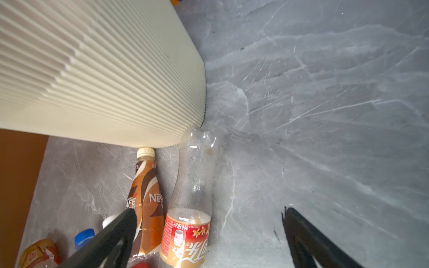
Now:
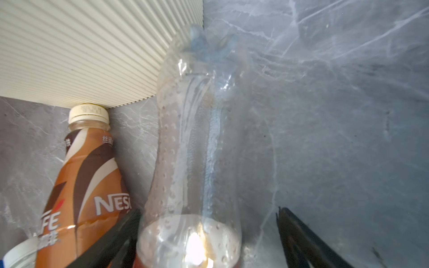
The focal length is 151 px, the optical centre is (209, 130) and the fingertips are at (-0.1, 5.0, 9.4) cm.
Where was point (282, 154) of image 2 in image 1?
[237, 180]
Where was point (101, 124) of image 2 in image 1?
[151, 158]
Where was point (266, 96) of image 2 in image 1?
[232, 149]
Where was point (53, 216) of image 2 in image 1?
[133, 199]
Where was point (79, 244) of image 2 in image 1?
[143, 212]
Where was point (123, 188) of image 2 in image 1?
[159, 192]
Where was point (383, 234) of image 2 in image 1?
[278, 222]
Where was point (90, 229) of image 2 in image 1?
[147, 207]
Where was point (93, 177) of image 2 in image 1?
[148, 184]
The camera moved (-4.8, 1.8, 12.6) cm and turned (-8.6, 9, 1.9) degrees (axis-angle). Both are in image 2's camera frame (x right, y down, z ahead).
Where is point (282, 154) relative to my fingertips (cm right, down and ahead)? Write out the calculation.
In image 1: (237, 180)
Lens distortion: small
Without the rotation = (237, 180) rotated by (8.6, -9, -1.9) degrees = (214, 155)
Shift in x = 214 − 282 = -68 px
Pixels from centre = 214 − 209 = 5 px
Depth = (focal length × move right − pixels from centre × move ahead) ÷ shift = (151 × (-4.8) − 5 × 12.6) ÷ (-68) = (-724.8 − 63) ÷ (-68) = -787.8 ÷ (-68) = 11.6 cm
Right of the camera = (x − centre x) × depth ÷ focal length = (282 − 209) × 11.6 ÷ 151 = 5.6 cm
Down from the camera = (y − centre y) × depth ÷ focal length = (154 − 130) × 11.6 ÷ 151 = 1.8 cm
From the fingertips = (right, down, depth) − fingertips = (5.6, 1.8, 11.6) − (-0.1, 5.0, 9.4) = (5.7, -3.2, 2.2) cm
Between the fingers? no
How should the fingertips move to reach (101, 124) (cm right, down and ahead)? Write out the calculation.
In image 1: (151, 158)
Lens distortion: small
Without the rotation = (151, 158) rotated by (8.6, -9, -1.9) degrees = (124, 139)
Shift in x = 124 − 101 = 23 px
Pixels from centre = 124 − 209 = -85 px
Depth = (focal length × move right − pixels from centre × move ahead) ÷ shift = (151 × (-4.8) − (-85) × 12.6) ÷ 23 = (-724.8 − (-1071)) ÷ 23 = 346.2 ÷ 23 = 15.1 cm
Right of the camera = (x − centre x) × depth ÷ focal length = (101 − 209) × 15.1 ÷ 151 = -10.8 cm
Down from the camera = (y − centre y) × depth ÷ focal length = (124 − 130) × 15.1 ÷ 151 = -0.6 cm
From the fingertips = (right, down, depth) − fingertips = (-10.8, -0.6, 15.1) − (-0.1, 5.0, 9.4) = (-10.7, -5.6, 5.7) cm
Between the fingers? no
